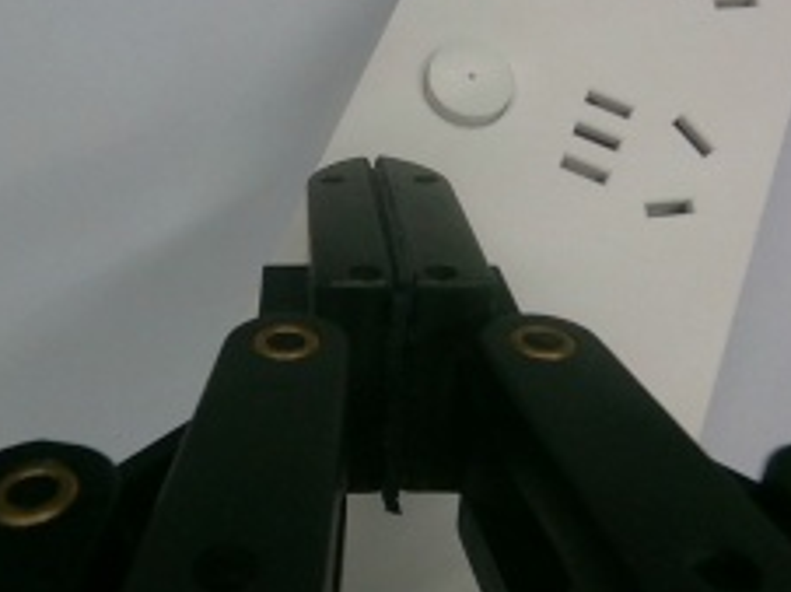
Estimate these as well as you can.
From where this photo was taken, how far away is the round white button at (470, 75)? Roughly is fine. 5 in
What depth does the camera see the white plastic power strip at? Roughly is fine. 5 in
